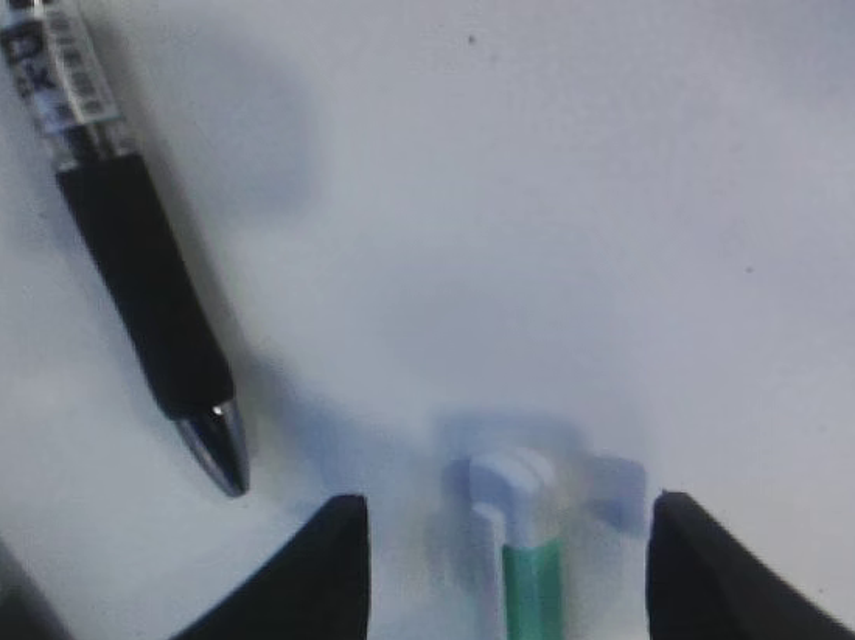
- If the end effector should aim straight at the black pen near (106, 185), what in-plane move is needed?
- 0.055 meters left, then 0.056 meters up
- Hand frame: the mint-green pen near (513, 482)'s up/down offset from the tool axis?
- 0.012 meters up
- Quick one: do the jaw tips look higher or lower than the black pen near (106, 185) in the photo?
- lower
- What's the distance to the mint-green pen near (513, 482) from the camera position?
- 0.115 meters
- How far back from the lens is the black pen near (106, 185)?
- 0.105 meters
